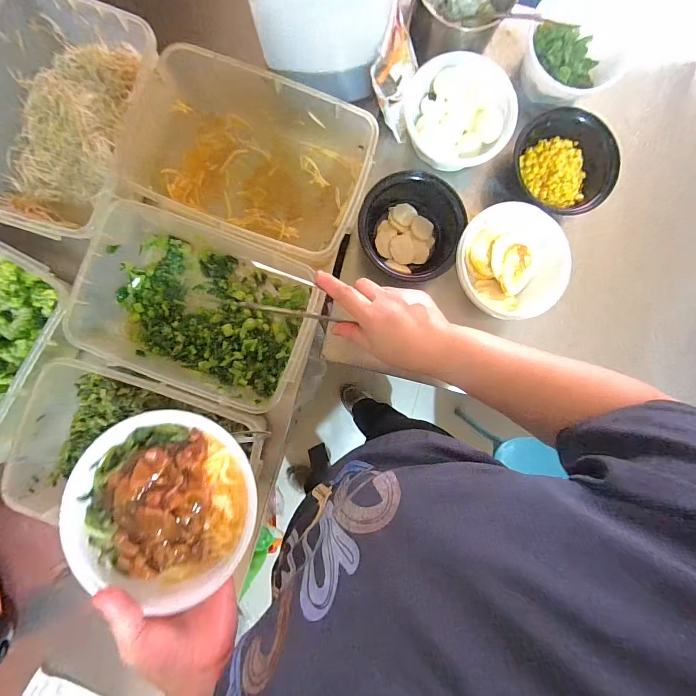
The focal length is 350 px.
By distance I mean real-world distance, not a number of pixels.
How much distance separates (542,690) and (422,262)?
20.51 inches

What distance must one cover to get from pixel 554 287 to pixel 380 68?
0.404 metres

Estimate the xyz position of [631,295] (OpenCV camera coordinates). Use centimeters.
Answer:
(72.2, -13.3, 89.3)

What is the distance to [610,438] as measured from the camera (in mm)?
253

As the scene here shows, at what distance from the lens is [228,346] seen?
52.3 centimetres

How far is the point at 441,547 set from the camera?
217 mm

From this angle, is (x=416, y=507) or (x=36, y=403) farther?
(x=36, y=403)

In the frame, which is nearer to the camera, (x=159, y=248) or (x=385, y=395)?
(x=159, y=248)

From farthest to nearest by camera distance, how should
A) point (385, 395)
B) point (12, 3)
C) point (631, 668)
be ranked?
point (385, 395)
point (12, 3)
point (631, 668)

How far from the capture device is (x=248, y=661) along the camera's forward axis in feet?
0.796

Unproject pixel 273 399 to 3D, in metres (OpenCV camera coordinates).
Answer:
(-0.099, 0.069, 0.466)

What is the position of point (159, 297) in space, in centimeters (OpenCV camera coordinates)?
(-29.2, -7.9, 54.3)

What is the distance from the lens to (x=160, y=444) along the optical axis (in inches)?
12.58

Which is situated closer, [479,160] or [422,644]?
[422,644]

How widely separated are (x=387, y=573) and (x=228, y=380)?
376 mm

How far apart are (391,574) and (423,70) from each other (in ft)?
2.138

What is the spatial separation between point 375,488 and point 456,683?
4.77 inches

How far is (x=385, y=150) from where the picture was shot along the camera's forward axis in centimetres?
59.6

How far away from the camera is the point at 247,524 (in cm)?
31.1

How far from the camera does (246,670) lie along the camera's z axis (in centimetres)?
23.8

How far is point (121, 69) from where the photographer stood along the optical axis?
20.12 inches

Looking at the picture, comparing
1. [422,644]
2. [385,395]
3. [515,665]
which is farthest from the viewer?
[385,395]

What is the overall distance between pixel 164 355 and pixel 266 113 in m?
0.396
